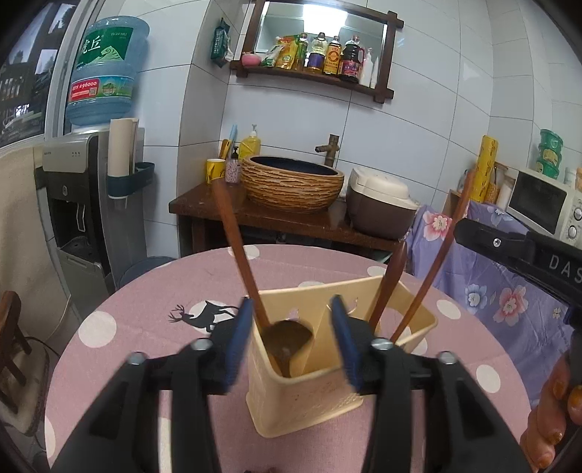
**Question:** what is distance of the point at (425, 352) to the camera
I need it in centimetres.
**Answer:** 29.3 centimetres.

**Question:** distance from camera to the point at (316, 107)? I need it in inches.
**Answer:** 37.1 inches.

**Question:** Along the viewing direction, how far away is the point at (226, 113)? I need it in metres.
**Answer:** 0.965 metres.

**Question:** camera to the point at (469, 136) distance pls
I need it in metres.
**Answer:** 0.911 metres.

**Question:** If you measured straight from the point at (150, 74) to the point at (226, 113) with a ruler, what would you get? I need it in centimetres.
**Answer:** 46.6 centimetres.

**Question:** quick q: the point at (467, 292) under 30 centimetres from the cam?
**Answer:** No.

